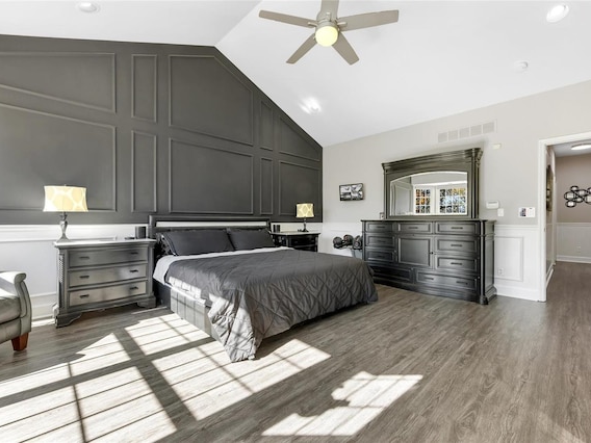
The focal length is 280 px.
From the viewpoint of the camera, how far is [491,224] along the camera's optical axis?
4.00m

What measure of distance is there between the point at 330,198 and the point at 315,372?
469 cm

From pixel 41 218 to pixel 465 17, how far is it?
209 inches

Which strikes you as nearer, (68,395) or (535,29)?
(68,395)

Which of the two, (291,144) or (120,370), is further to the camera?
(291,144)

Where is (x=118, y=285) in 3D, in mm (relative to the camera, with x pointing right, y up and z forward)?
(-2059, -743, 3300)

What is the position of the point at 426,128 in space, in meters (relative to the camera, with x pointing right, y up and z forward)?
(2.25, 1.60, 4.84)

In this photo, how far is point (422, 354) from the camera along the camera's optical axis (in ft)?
7.59

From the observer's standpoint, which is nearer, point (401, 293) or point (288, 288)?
point (288, 288)

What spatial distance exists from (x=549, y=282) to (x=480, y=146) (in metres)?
2.76

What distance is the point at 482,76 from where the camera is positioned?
380 centimetres

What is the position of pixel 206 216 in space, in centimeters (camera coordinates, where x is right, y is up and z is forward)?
(-145, 8, 461)

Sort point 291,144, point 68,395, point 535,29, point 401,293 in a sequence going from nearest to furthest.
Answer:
point 68,395 < point 535,29 < point 401,293 < point 291,144

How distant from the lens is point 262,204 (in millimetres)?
5407

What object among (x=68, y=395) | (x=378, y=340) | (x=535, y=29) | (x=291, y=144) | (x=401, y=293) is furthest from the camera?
(x=291, y=144)

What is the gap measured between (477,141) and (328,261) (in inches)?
123

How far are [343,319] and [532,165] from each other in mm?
3379

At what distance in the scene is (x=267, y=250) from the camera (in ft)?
14.1

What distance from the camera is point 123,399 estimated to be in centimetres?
175

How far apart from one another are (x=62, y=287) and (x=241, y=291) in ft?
6.69

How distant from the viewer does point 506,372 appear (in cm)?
202

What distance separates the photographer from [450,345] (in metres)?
2.46

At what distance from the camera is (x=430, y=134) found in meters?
4.79
